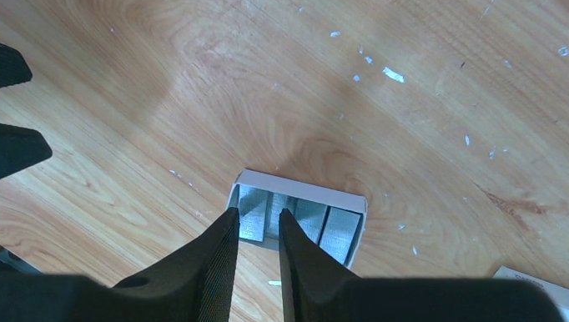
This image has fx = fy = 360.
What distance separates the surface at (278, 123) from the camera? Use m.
Roughly 0.149 m

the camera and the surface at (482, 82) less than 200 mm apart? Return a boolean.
True

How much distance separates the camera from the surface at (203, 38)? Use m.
Roughly 0.140 m

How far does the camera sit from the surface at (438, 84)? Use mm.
Roughly 133 mm

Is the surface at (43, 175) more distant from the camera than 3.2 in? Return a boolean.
True

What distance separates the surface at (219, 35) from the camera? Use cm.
Roughly 13.9 cm

